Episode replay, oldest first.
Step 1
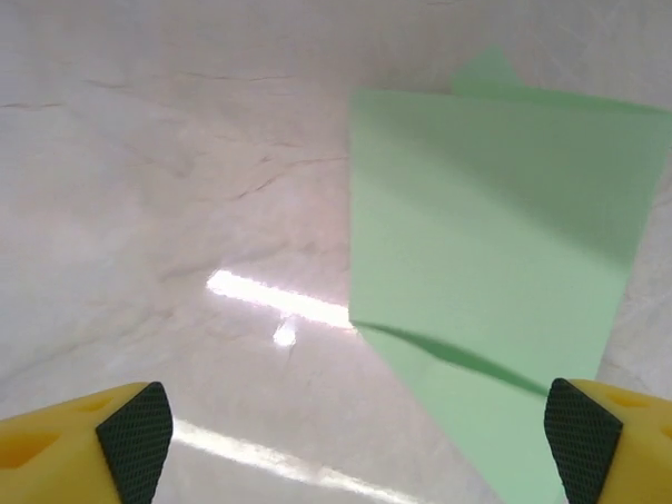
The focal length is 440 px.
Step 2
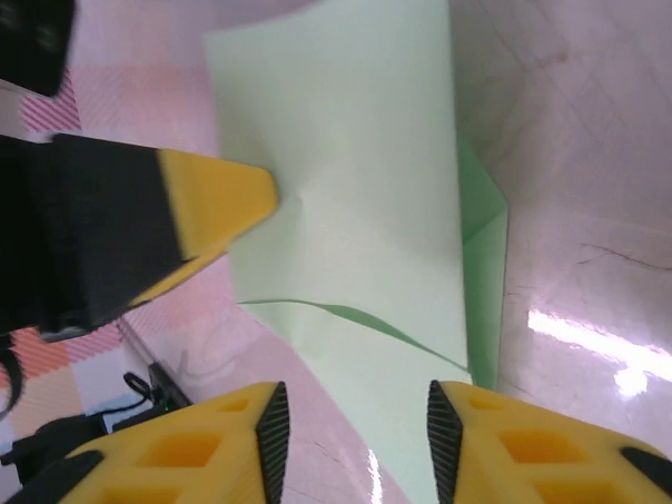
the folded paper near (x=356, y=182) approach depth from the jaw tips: 7.0 cm.
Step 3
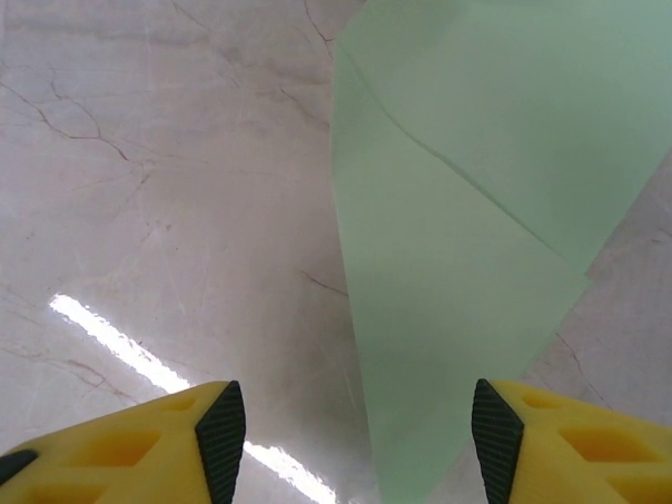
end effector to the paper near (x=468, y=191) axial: 6.2 cm.
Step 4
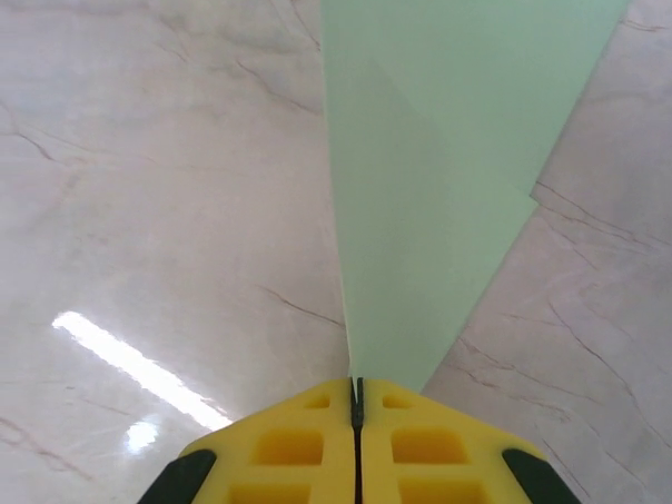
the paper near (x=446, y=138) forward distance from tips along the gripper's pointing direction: 4.5 cm.
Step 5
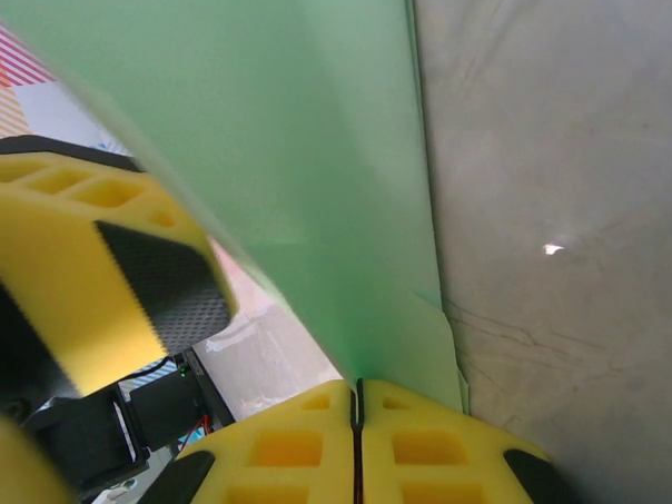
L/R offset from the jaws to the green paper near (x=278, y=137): Left by 1.1 cm.
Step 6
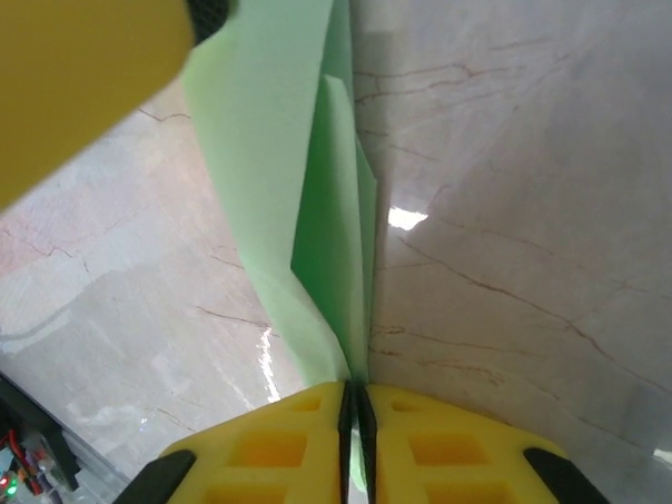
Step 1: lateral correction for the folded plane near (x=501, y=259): Right by 5.9 cm.
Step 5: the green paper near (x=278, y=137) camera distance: 5.9 cm.
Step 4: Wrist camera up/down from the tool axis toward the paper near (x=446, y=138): Up.
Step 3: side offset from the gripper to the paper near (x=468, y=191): Right by 3.5 cm.
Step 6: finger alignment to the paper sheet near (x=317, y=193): Left by 0.7 cm, up by 4.7 cm.
